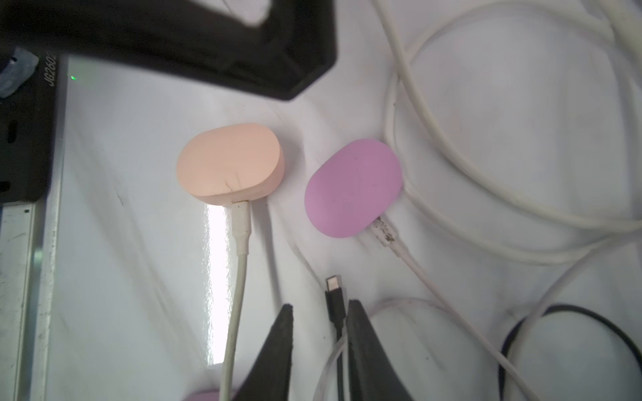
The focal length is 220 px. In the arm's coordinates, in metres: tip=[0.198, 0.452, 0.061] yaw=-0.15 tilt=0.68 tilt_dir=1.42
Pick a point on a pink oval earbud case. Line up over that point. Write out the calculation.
Pink oval earbud case: pixel (352, 187)
Going straight down, the gripper lands at: (314, 298)
Error right in the picture ≈ 0.020 m
Error up in the picture ≈ 0.058 m
Picture right, in the arm's axes = (cos(yaw), sin(yaw)) = (cos(-0.15), sin(-0.15)) = (0.989, -0.149)
Picture up, in the arm's axes = (-sin(yaw), cos(yaw)) = (0.149, 0.989)
Move = error right × picture right + error up × picture up = 0.020 × (0.989, -0.149) + 0.058 × (0.149, 0.989) = (0.028, 0.054) m
Goal = tip + move = (0.198, 0.452) + (0.028, 0.054) = (0.226, 0.506) m
Distance to move = √(0.028² + 0.054²) = 0.061 m
Lined up before moving (within 0.02 m)? 0.061 ≥ 0.02, so no
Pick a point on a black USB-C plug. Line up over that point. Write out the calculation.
Black USB-C plug: pixel (334, 285)
Going straight down, the gripper lands at: (314, 298)
Error right in the picture ≈ 0.012 m
Error up in the picture ≈ 0.007 m
Picture right, in the arm's axes = (cos(yaw), sin(yaw)) = (cos(-0.15), sin(-0.15)) = (0.989, -0.149)
Picture up, in the arm's axes = (-sin(yaw), cos(yaw)) = (0.149, 0.989)
Move = error right × picture right + error up × picture up = 0.012 × (0.989, -0.149) + 0.007 × (0.149, 0.989) = (0.013, 0.005) m
Goal = tip + move = (0.198, 0.452) + (0.013, 0.005) = (0.211, 0.457) m
Distance to move = √(0.013² + 0.005²) = 0.014 m
Lined up before moving (within 0.02 m)? 0.014 < 0.02, so yes
